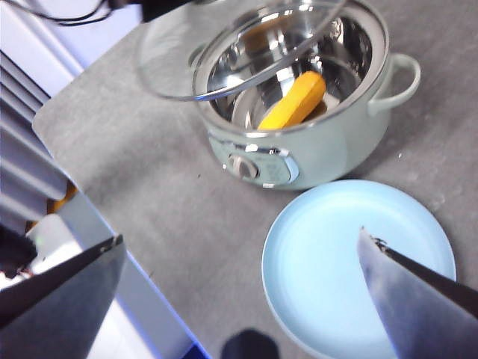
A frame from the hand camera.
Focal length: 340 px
What's farther from the viewpoint: the plate or the lid at pixel x=234, y=41? Answer in a sentence.
The lid lies farther out.

Length of the knob? Report lengths in millimeters. Tell me briefly.
Around 41 millimeters, longest side.

